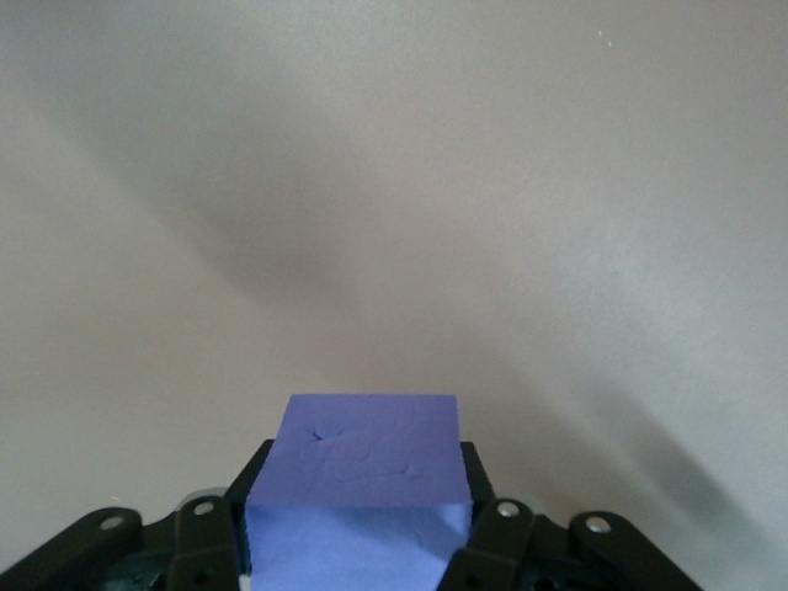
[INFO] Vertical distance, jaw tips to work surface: 16.6 cm
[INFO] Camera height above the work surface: 29.8 cm
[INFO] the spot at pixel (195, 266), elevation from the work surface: 0.0 cm
